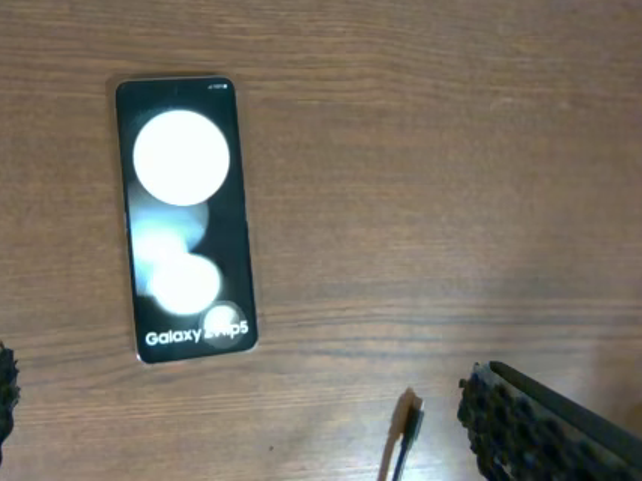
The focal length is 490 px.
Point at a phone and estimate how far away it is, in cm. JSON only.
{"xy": [181, 157], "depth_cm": 28.9}
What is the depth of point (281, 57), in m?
0.313
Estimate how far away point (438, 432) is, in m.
0.313
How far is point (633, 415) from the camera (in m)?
0.338
